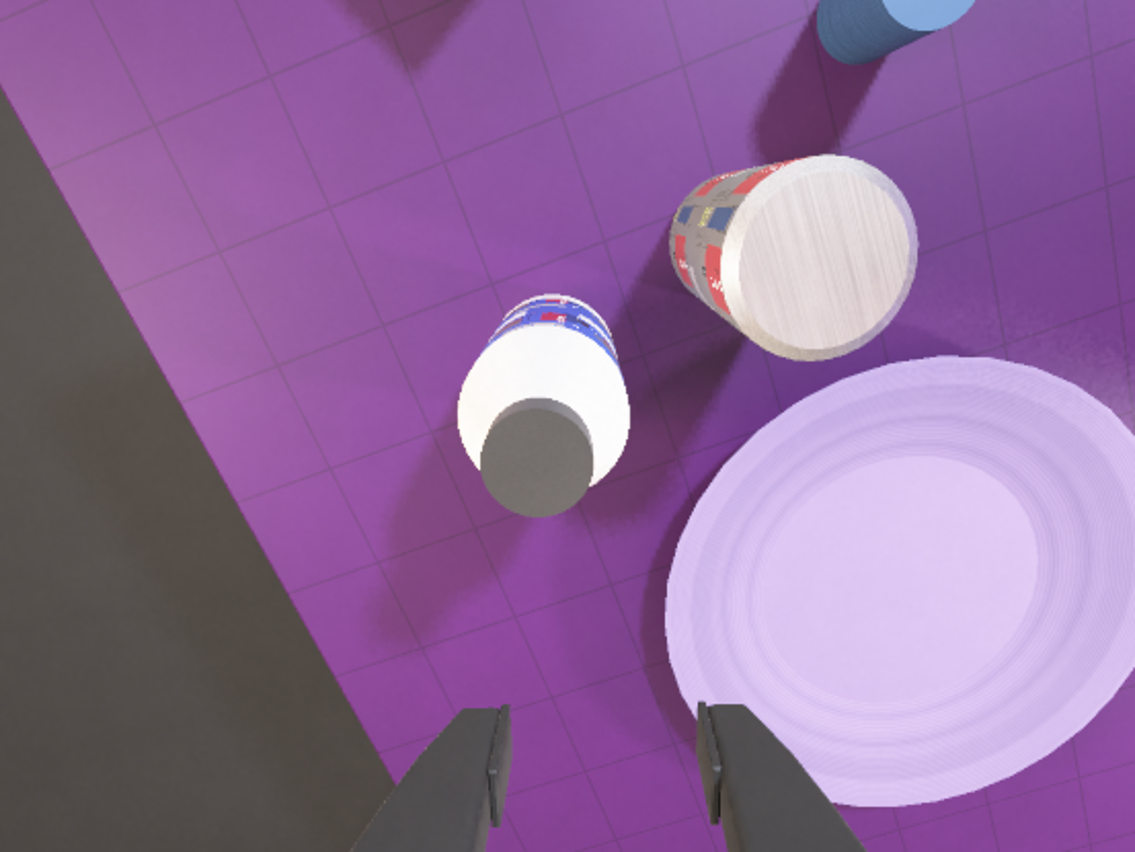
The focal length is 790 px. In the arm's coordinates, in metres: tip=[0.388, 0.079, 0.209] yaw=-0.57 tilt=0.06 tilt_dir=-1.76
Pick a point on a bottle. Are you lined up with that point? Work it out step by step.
Bottle: pixel (538, 428)
Spot straight below the gripper: (590, 471)
Error right in the image ~ -0.013 m
Error up in the image ~ 0.021 m
Image right, in the arm's axes = (cos(yaw), sin(yaw)) = (cos(-0.57), sin(-0.57)) = (0.842, -0.540)
Image up, in the arm's axes = (-sin(yaw), cos(yaw)) = (0.540, 0.842)
Move = error right * image right + error up * image up = -0.013 * (0.842, -0.540) + 0.021 * (0.540, 0.842) = (0.000, 0.025) m
Goal = tip + move = (0.388, 0.079) + (0.000, 0.025) = (0.388, 0.104) m
Distance to move = sqrt(0.000**2 + 0.025**2) = 0.025 m
Lined up (within 0.02 m)? 0.025 >= 0.02, so no
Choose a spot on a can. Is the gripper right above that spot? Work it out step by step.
Can: pixel (799, 253)
Spot straight below the gripper: (590, 471)
Error right in the image ~ 0.055 m
Error up in the image ~ 0.063 m
Image right, in the arm's axes = (cos(yaw), sin(yaw)) = (cos(-0.57), sin(-0.57)) = (0.842, -0.540)
Image up, in the arm's axes = (-sin(yaw), cos(yaw)) = (0.540, 0.842)
Move = error right * image right + error up * image up = 0.055 * (0.842, -0.540) + 0.063 * (0.540, 0.842) = (0.080, 0.023) m
Goal = tip + move = (0.388, 0.079) + (0.080, 0.023) = (0.468, 0.102) m
Distance to move = sqrt(0.080**2 + 0.023**2) = 0.083 m
Lined up (within 0.02 m)? 0.083 >= 0.02, so no
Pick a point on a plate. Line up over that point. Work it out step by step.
Plate: pixel (922, 575)
Spot straight below the gripper: (590, 471)
Error right in the image ~ 0.164 m
Error up in the image ~ -0.098 m
Image right, in the arm's axes = (cos(yaw), sin(yaw)) = (cos(-0.57), sin(-0.57)) = (0.842, -0.540)
Image up, in the arm's axes = (-sin(yaw), cos(yaw)) = (0.540, 0.842)
Move = error right * image right + error up * image up = 0.164 * (0.842, -0.540) + (-0.098) * (0.540, 0.842) = (0.085, -0.171) m
Goal = tip + move = (0.388, 0.079) + (0.085, -0.171) = (0.473, -0.092) m
Distance to move = sqrt(0.085**2 + (-0.171)**2) = 0.191 m
Lined up already (within 0.02 m)? 0.191 >= 0.02, so no
